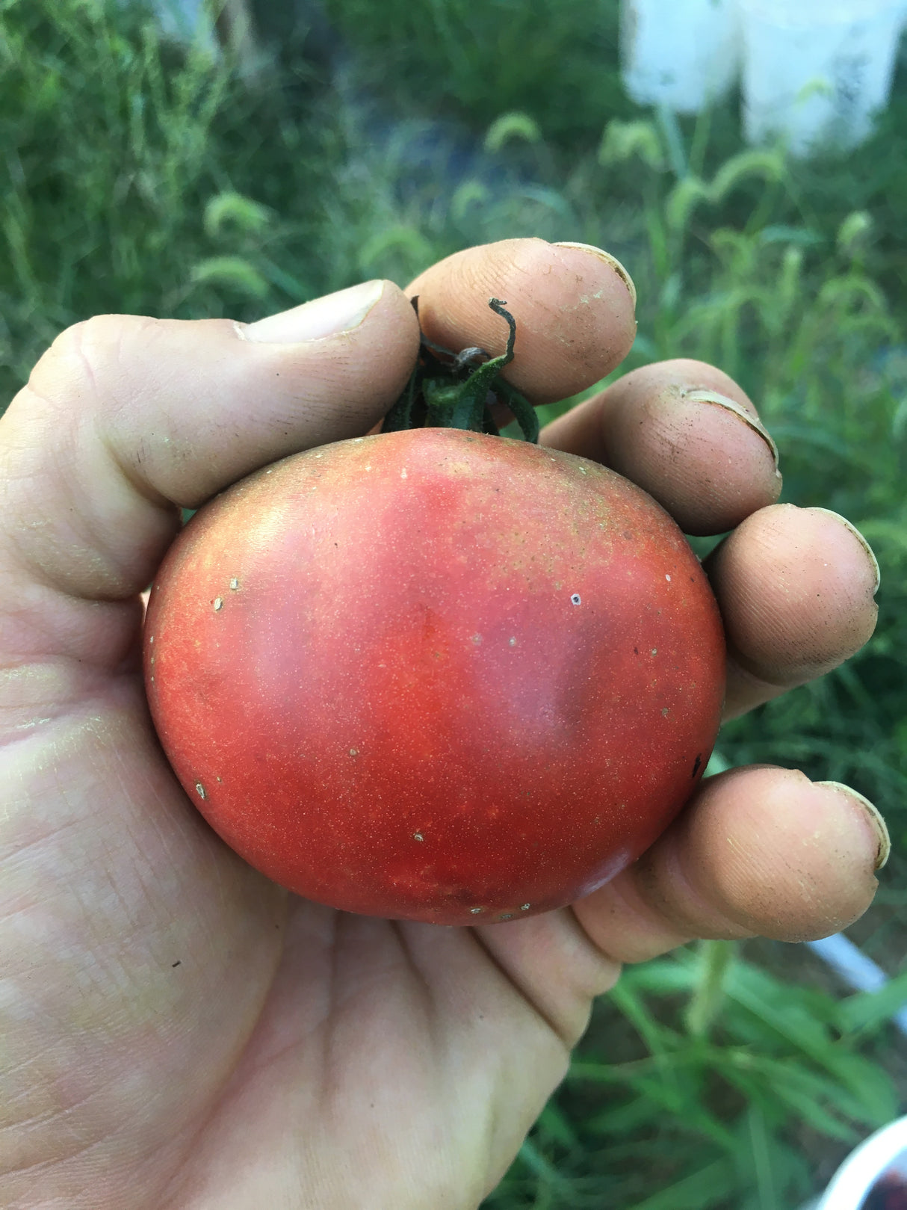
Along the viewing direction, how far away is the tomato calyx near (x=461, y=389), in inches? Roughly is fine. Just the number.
7
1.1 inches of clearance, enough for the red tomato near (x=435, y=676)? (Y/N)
N
